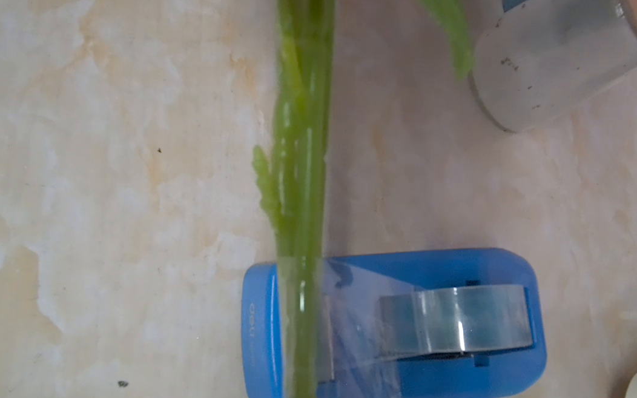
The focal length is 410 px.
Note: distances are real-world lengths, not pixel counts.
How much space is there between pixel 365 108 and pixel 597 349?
21.3 cm

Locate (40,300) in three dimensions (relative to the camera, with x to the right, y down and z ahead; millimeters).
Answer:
(-92, 31, 128)

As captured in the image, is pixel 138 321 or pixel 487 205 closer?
pixel 138 321

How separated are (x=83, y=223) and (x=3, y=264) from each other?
0.086 feet

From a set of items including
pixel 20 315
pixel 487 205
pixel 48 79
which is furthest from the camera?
pixel 487 205

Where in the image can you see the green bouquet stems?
(303, 143)

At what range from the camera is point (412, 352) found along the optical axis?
0.461 feet

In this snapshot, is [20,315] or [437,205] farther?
[437,205]

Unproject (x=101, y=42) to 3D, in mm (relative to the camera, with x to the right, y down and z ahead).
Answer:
(-83, -55, 158)

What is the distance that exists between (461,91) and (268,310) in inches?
7.02

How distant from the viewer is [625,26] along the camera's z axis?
0.640ft

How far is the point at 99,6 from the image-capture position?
0.160m

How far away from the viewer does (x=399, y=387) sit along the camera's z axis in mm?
144

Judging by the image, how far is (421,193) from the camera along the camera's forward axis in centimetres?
21.9

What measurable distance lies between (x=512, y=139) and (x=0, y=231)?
0.878 ft

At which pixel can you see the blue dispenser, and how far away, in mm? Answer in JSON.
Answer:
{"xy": [461, 382], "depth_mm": 147}

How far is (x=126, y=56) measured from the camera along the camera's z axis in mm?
161

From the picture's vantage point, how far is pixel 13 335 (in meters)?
0.122

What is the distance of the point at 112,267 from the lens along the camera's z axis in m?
0.140
